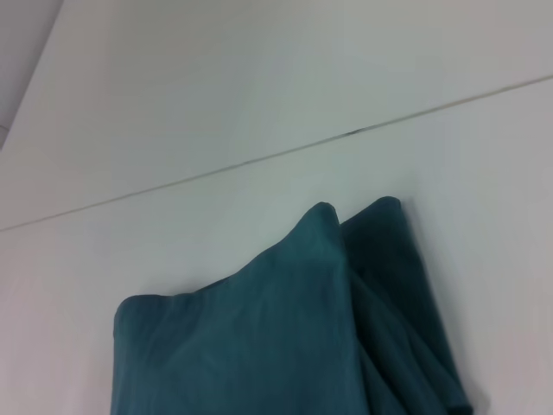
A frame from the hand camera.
[request] So how far away from us is the surface at (505, 206) in this picture in cm?
[reply] Depth: 31.5 centimeters.
[request] checking depth order, the surface at (67, 22) or the surface at (388, 268) nearer the camera?
[reply] The surface at (388, 268), by the look of it.
[request] Checking: how far is the surface at (483, 291) from my camera right now in cm?
[reply] The camera is 30.0 centimeters from the surface at (483, 291).
